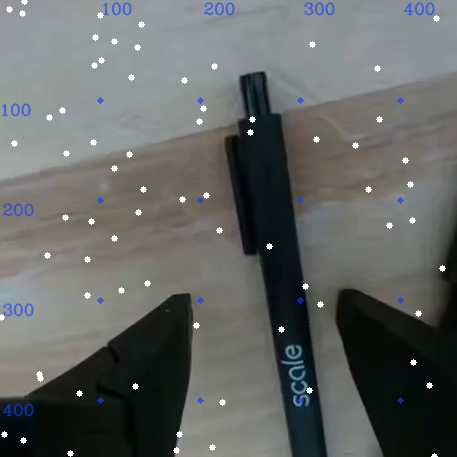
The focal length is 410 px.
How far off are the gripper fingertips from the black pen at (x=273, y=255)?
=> approximately 30 millimetres
